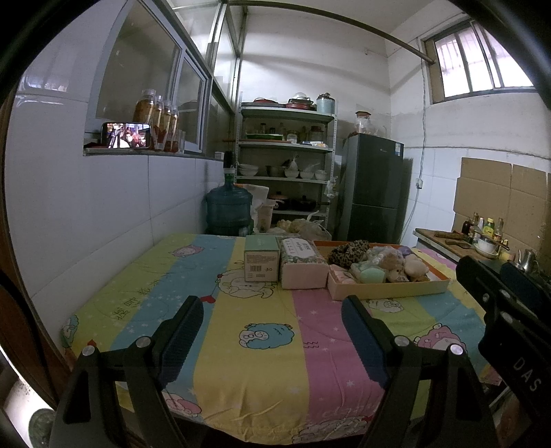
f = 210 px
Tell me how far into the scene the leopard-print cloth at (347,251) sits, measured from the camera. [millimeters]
About 454 mm.
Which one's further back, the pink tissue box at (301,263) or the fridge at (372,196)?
The fridge.
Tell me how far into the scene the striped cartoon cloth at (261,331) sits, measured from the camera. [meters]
About 0.275 m.
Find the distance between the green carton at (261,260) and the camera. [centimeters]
About 38.5 cm.
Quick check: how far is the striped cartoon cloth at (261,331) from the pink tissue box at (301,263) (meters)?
About 0.139 m.
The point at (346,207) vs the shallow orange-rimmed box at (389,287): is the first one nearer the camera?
No.
